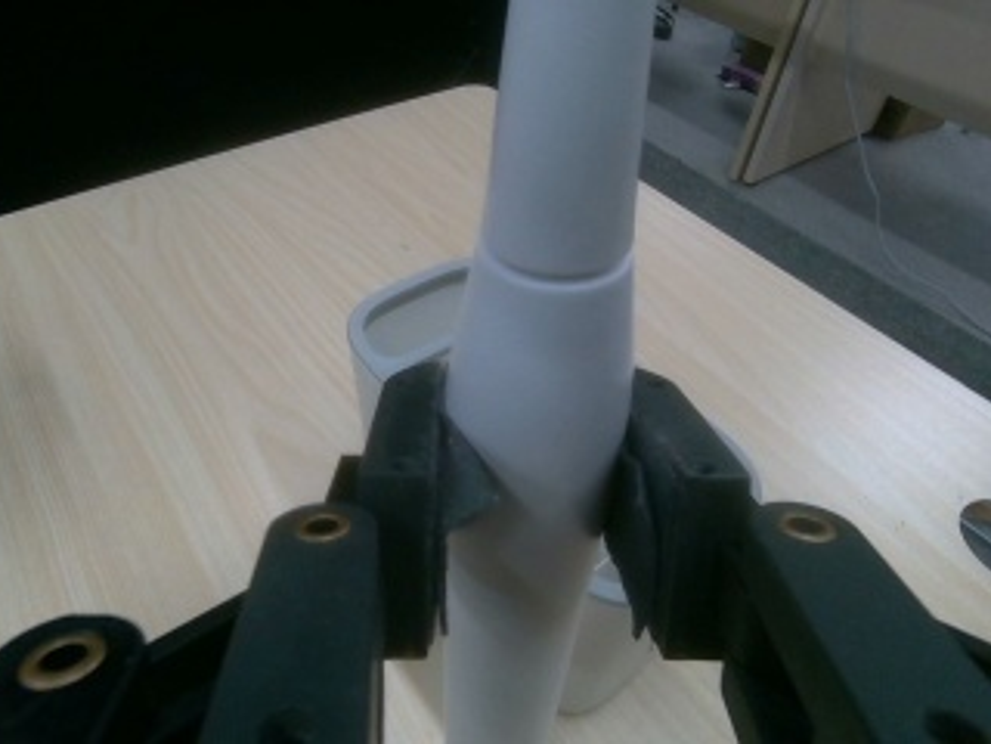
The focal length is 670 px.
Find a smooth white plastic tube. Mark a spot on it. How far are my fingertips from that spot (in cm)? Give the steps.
Where the fingertips would meet: pixel (513, 423), depth ≈ 11.2 cm
Smooth white plastic tube: pixel (540, 367), depth ≈ 8.1 cm
Forward = object depth − fingertip depth = 8.1 − 11.2 = -3.1 cm
Right of the fingertips ≈ 0.1 cm
Down from the fingertips ≈ -0.9 cm
Straight-line distance = √(forward² + right² + down²) = √((-3.1)² + 0.1² + (-0.9)²) = 3.2 cm
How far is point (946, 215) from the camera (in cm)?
175.9
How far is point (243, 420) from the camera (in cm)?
35.7
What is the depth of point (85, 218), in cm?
47.3
